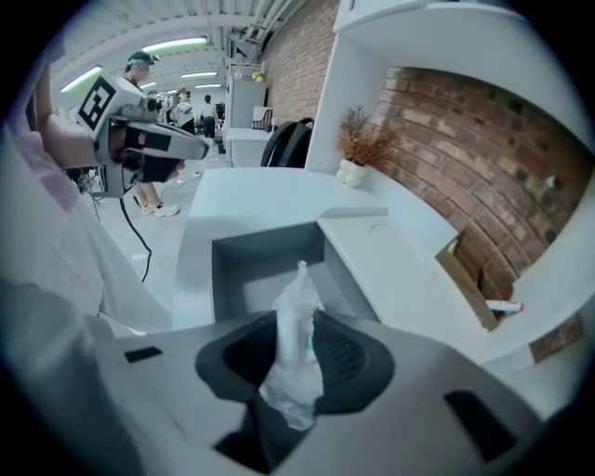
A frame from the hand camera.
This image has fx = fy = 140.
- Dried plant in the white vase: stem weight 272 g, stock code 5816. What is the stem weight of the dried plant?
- 272 g
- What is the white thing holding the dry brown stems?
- It is a small white vase with a rounded, bumpy shape.
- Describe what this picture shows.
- A gripper holds a crumpled, whitish translucent wrapper over an open drawer in a white desk, with a brick wall, shelves and people in the background.
- what depth is the open box near (271, 244) at
Tell me briefly.
- 172 mm.
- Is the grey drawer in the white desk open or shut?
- It is open.
